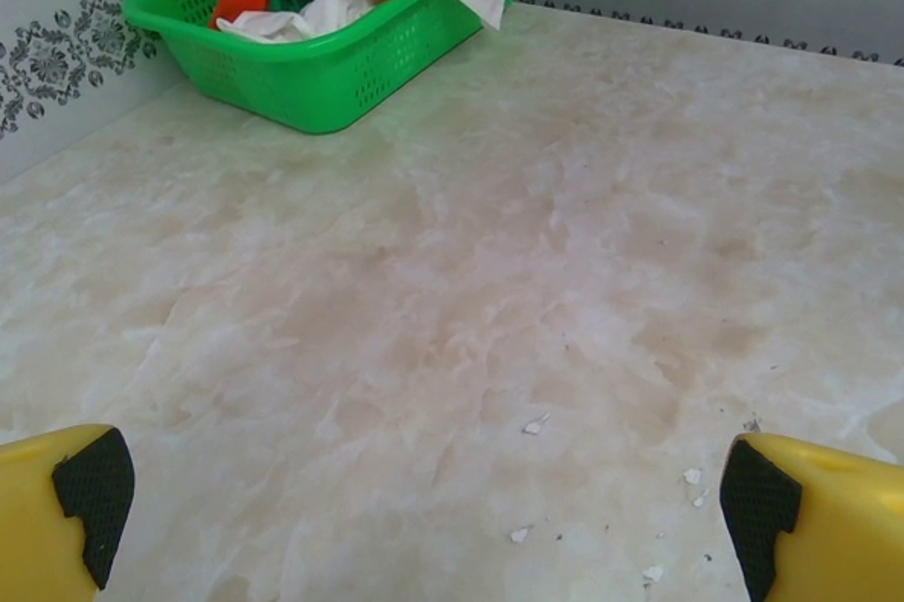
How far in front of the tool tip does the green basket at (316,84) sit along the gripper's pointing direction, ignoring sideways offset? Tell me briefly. Something like 0.386m.
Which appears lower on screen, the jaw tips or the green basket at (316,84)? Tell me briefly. The jaw tips are lower in the photo.
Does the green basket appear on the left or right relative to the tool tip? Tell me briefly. Hmm, left.
